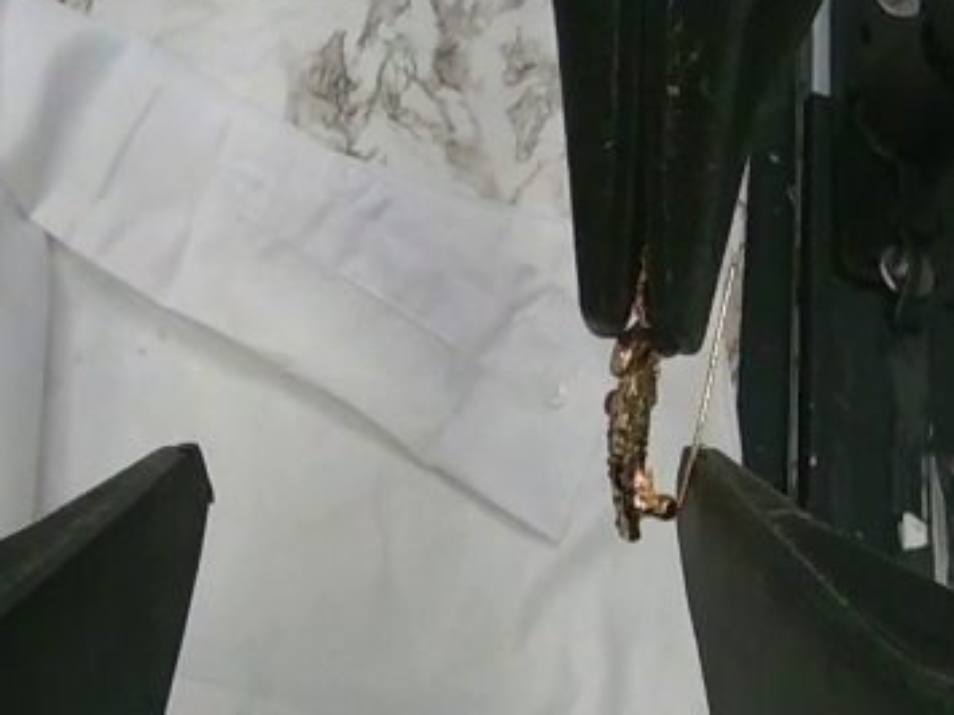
Question: Could you estimate how far the brooch near x=635, y=444 is from the fingertips of the gripper? Measure in centimeters.
Answer: 3.4 cm

